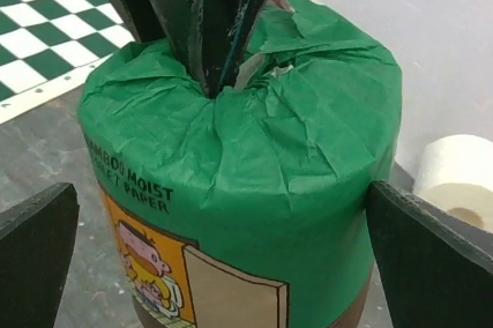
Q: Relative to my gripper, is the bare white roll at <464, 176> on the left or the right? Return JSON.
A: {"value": "right"}
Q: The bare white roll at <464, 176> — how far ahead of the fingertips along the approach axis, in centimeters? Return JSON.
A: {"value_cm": 19.3}
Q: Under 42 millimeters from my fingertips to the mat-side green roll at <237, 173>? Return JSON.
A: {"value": true}
